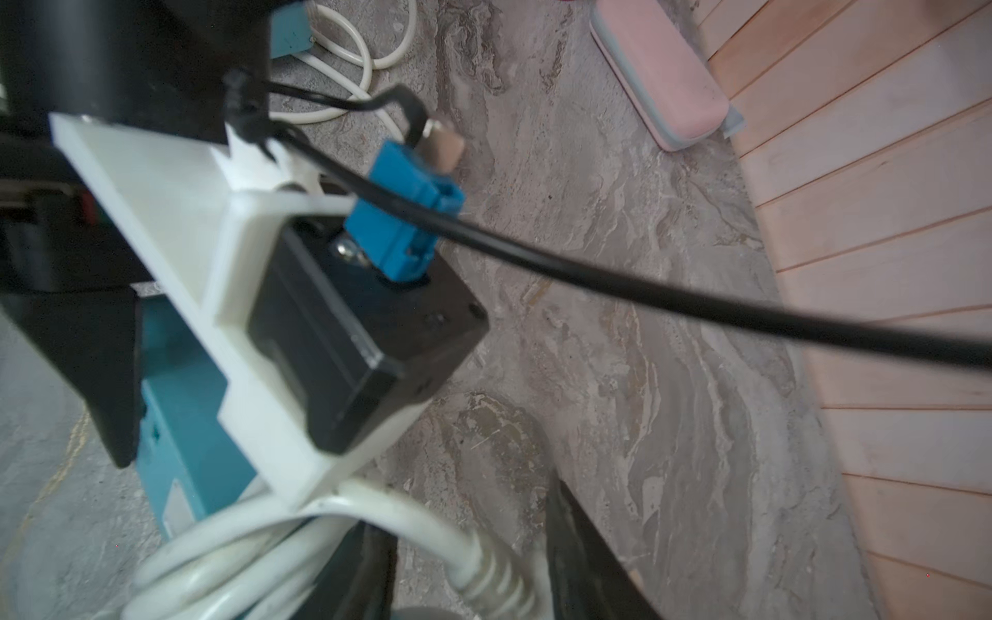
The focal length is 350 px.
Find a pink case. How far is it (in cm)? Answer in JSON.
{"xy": [669, 84], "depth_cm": 35.3}
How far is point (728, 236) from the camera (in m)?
0.380
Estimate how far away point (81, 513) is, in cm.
19.7
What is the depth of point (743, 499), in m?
0.312
